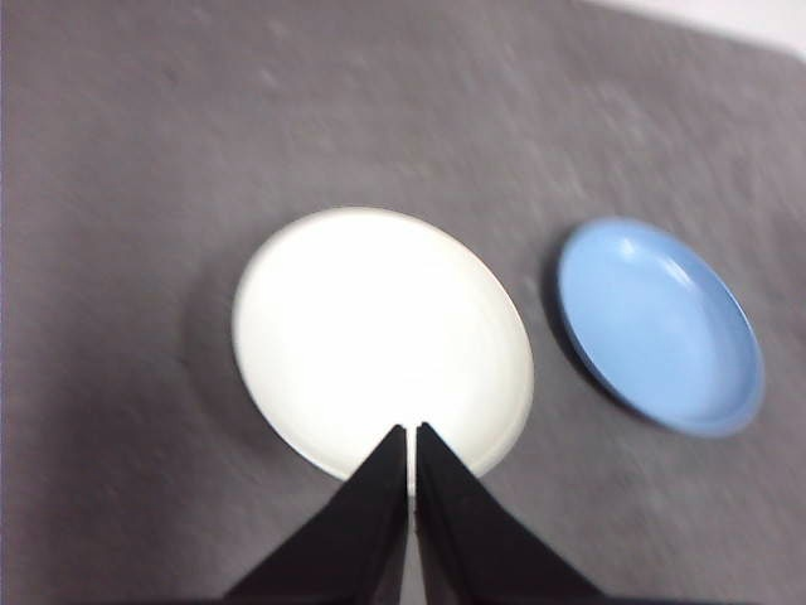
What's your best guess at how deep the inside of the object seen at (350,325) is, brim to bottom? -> 23 millimetres.
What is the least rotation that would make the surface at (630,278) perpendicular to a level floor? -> 89°.
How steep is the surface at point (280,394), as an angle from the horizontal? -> 33°.
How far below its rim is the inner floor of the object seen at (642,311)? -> 18 millimetres.
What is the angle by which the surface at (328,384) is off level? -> 2°.
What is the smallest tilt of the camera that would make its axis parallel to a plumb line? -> 37°.
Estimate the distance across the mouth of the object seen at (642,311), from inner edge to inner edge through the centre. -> 187 millimetres.
